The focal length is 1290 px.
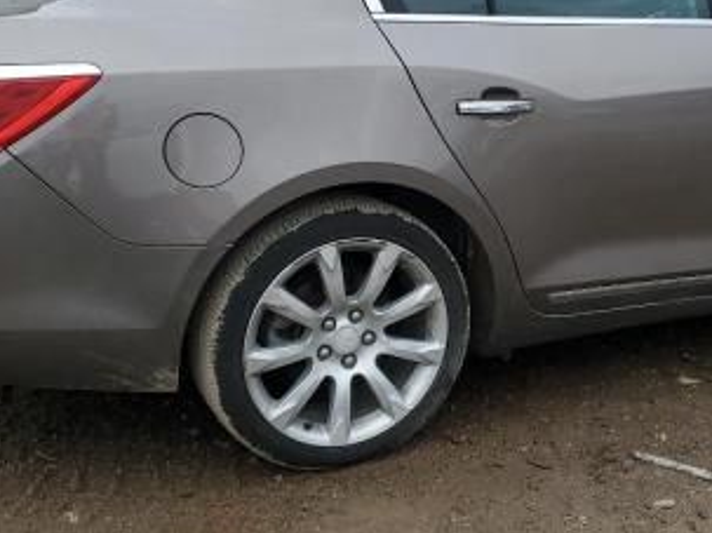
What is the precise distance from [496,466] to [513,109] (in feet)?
3.13

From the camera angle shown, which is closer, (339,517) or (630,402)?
(339,517)

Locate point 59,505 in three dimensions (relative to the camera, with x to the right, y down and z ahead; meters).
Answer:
(-0.71, 0.58, 3.29)

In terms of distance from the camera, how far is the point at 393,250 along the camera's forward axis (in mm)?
3258

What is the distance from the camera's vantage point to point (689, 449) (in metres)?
3.52

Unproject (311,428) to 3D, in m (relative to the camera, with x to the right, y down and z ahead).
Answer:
(-0.11, 0.41, 3.36)

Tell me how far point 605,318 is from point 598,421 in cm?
31

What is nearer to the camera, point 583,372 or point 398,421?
point 398,421

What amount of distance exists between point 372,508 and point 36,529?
2.60ft

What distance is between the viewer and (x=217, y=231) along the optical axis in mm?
3048

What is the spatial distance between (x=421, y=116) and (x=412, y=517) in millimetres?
991

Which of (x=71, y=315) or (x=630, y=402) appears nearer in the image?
(x=71, y=315)

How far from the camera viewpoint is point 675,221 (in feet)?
11.8

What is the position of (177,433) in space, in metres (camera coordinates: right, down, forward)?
(-0.48, 0.46, 3.66)

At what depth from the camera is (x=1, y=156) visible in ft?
9.58

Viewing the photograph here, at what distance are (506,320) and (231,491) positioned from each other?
85 cm

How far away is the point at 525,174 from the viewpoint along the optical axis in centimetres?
334

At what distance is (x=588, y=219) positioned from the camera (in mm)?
3476

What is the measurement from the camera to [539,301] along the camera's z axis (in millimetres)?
3509

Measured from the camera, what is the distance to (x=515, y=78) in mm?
3308

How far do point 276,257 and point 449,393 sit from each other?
2.92ft
